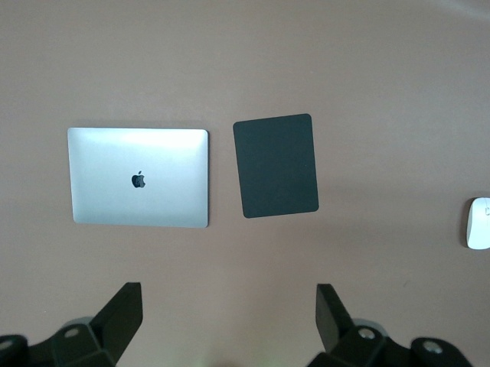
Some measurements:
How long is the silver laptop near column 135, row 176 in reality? Around 0.304 m.
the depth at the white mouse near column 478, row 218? Around 0.610 m.
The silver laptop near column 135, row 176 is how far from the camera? Around 0.640 m.
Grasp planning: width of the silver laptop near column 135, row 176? Around 0.211 m.
